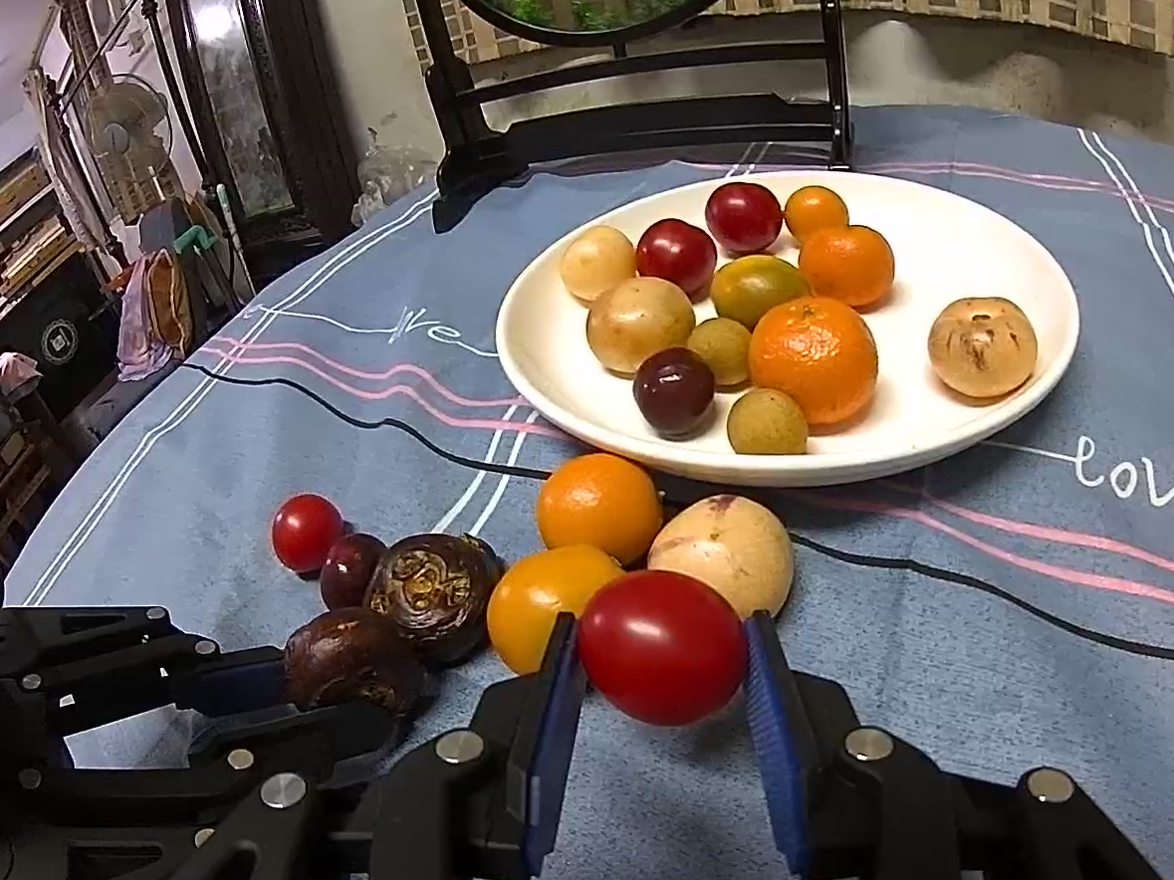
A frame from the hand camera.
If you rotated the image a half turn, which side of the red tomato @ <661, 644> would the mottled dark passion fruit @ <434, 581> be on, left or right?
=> Right
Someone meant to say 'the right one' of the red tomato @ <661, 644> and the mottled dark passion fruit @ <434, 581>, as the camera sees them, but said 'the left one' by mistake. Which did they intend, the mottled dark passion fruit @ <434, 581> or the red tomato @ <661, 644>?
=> The red tomato
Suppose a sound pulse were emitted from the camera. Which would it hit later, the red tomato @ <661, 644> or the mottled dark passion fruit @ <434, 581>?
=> The mottled dark passion fruit
